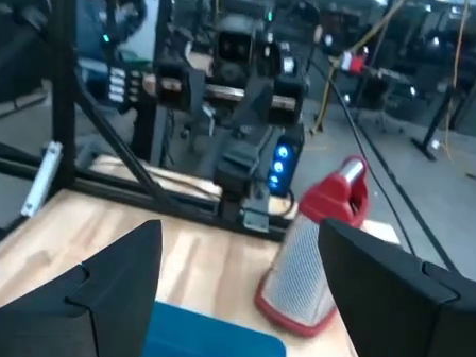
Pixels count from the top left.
1. If the end effector should aim straight at the bin at 208,346, what in-plane move is needed in cm? Return JSON. Positive means left and up.
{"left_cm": 2.2, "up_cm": -31.3}
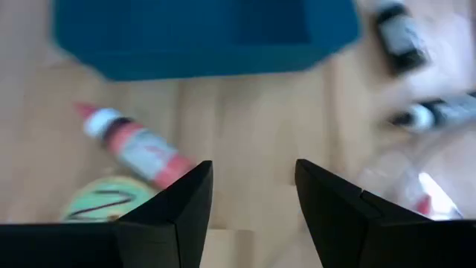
2. If the end effector should aim straight at the green donut at 105,201, what in-plane move is needed in cm? Return JSON. Count left and up as positive.
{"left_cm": 11.5, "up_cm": -6.1}
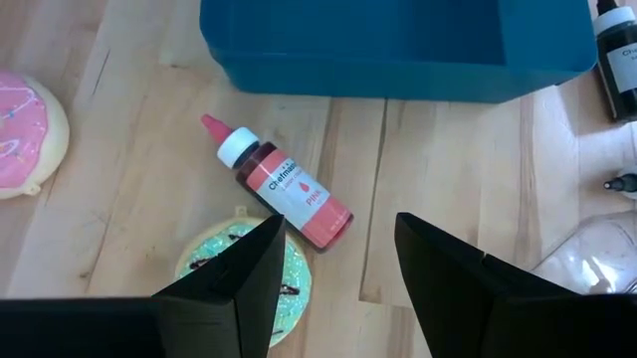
3. If the end effector should aim straight at the green-iced doughnut at 293,306, what in-plane move is needed in cm? Return JSON. Use signs: + is left and up.
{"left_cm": 2.5, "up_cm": -8.3}
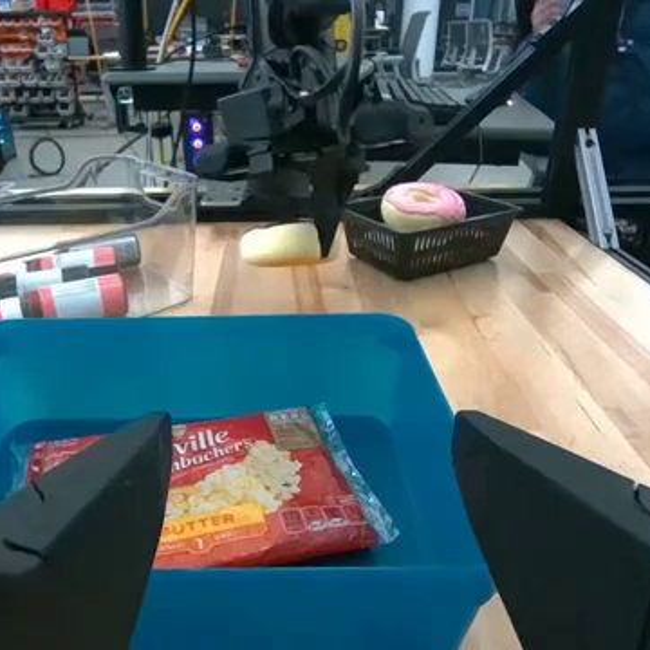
4. If the end effector should aim straight at the red popcorn packet at 204,486, what in-plane move is needed in cm? Return JSON. Count left and up as positive.
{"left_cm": 3.9, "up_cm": -11.5}
